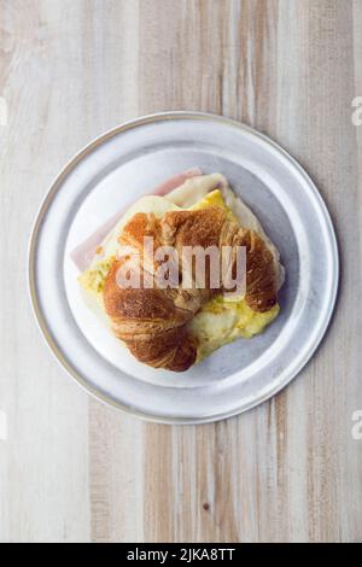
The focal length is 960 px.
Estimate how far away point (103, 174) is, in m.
0.802
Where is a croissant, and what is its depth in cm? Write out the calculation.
Pixel: (180, 304)
Edges: (122, 340), (239, 227)
Size in pixels = sqrt((239 - 122)^2 + (340 - 227)^2) = 163 px
Physical size ≈ 12.7 cm
Depth = focal length * physical size / size in pixels = 960 * 12.7 / 163 = 74.8 cm
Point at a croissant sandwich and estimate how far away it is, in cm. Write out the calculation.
Pixel: (171, 274)
Edges: (89, 305), (270, 243)
Size in pixels = sqrt((270 - 89)^2 + (305 - 243)^2) = 191 px
Physical size ≈ 15.0 cm
Depth = focal length * physical size / size in pixels = 960 * 15.0 / 191 = 75.4 cm
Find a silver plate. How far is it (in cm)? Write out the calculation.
Pixel: (128, 182)
Edges: (138, 120), (234, 414)
Size in pixels = sqrt((234 - 138)^2 + (414 - 120)^2) = 309 px
Physical size ≈ 25.9 cm
Depth = focal length * physical size / size in pixels = 960 * 25.9 / 309 = 80.5 cm
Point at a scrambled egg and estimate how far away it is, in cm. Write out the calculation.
Pixel: (214, 313)
Edges: (95, 259), (264, 327)
Size in pixels = sqrt((264 - 95)^2 + (327 - 259)^2) = 182 px
Physical size ≈ 14.6 cm
Depth = focal length * physical size / size in pixels = 960 * 14.6 / 182 = 77.0 cm
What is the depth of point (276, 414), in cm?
81.0
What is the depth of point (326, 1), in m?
0.814
